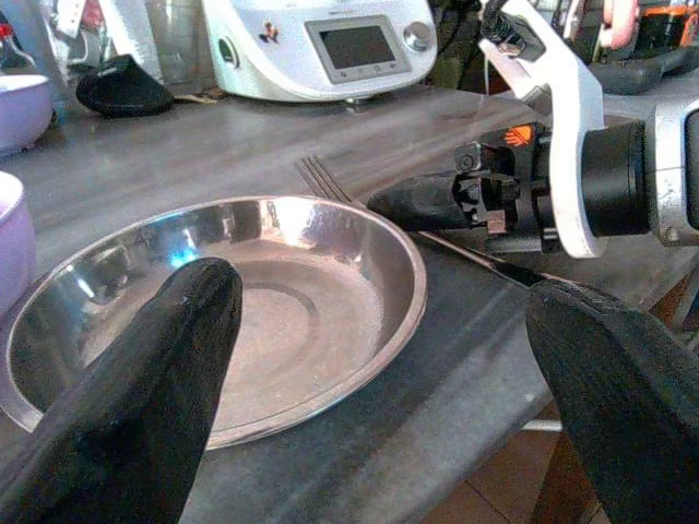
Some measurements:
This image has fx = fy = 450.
Compute the depth difference, the surface at (545, 209) minus the surface at (429, 467). Give it in centimeters. No need to be exact. Don't use digits.
Answer:
Four centimetres.
Compute the depth of the surface at (263, 278) in camera coordinates. Give it in centimeters. No need to be exact. Don't use digits.
Answer:
Twenty-three centimetres.
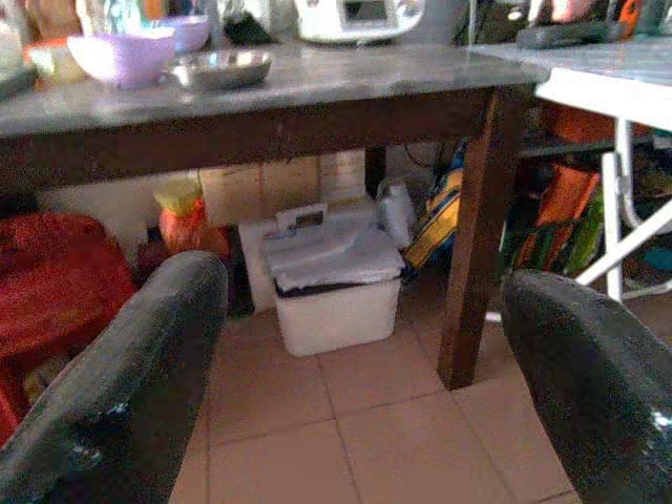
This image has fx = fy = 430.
Compute the depth of the surface at (25, 22) in camera coordinates. Give it in centimeters. No need to be exact. Don't use digits.
Answer:
Ninety-two centimetres.
